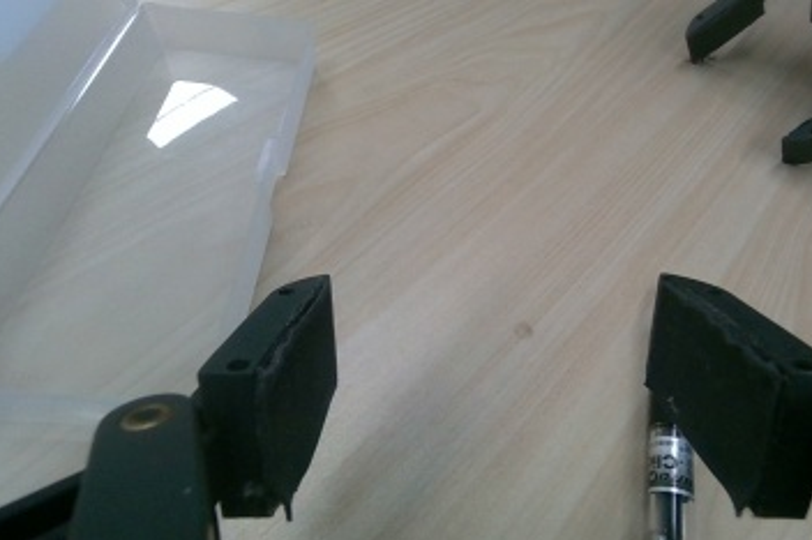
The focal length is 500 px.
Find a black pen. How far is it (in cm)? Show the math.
Pixel: (667, 448)
Endpoints: (648, 474), (689, 474)
Span in the image = 689 − 648 = 41 px
True span ≈ 1.1 cm
Depth = focal length × true span / span in the image = 500 × 1.1 / 41 = 13.4 cm
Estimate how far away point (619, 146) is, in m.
0.226
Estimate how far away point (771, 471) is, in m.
0.068
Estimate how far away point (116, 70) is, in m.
0.197
